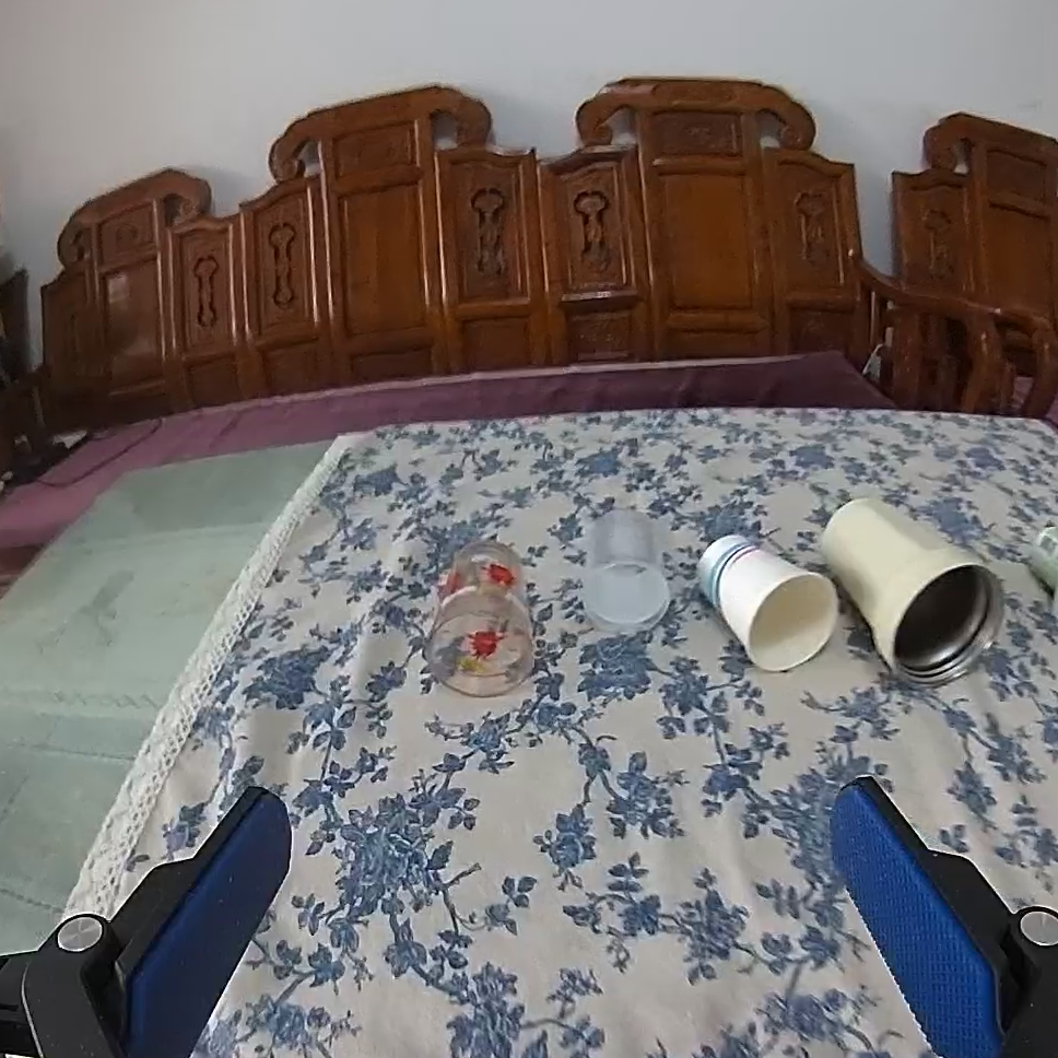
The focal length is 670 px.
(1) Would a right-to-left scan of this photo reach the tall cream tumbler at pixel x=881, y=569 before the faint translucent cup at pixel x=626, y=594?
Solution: Yes
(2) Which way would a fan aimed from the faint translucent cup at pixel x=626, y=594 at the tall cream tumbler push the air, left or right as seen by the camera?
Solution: Right
